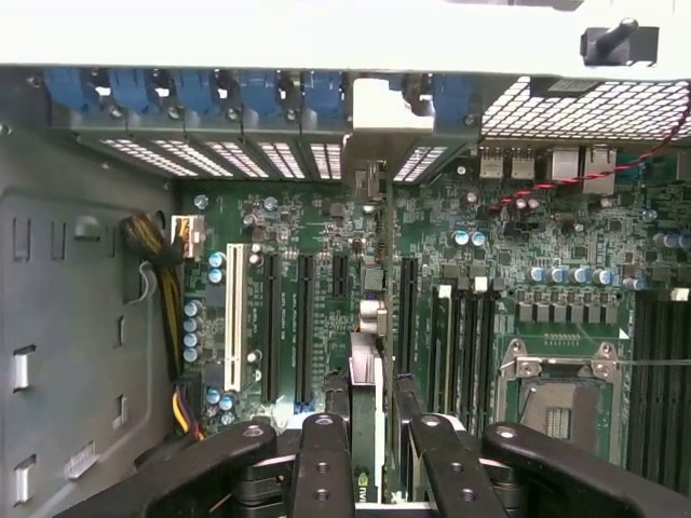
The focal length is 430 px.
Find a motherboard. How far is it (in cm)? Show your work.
Location: (529, 281)
Edge pixels: (184, 322), (635, 310)
Size in pixels = √((635 − 184)² + (322 − 310)²) = 451 px
Actual size ≈ 27.4 cm
Distance = focal length × actual size ÷ size in pixels = 430 × 27.4 ÷ 451 = 26.1 cm
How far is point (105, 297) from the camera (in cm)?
18.9
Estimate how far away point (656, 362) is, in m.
0.227
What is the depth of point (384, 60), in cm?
10.5
